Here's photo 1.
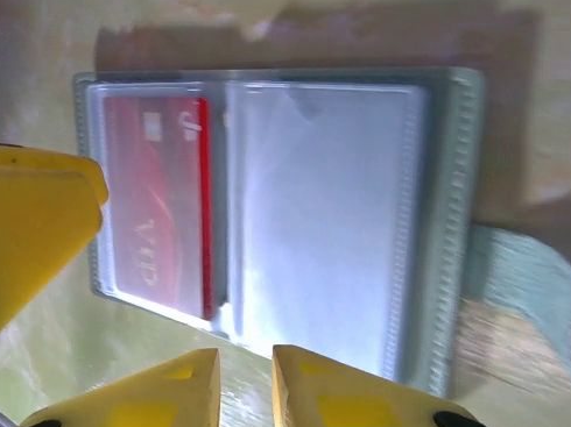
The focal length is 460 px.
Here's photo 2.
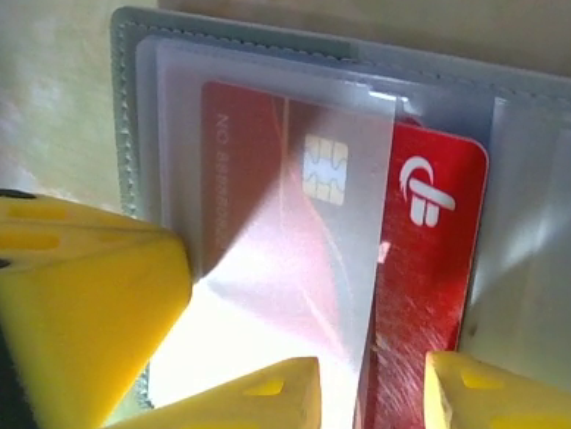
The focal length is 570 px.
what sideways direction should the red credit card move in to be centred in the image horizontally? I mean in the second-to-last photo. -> right
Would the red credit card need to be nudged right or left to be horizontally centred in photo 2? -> left
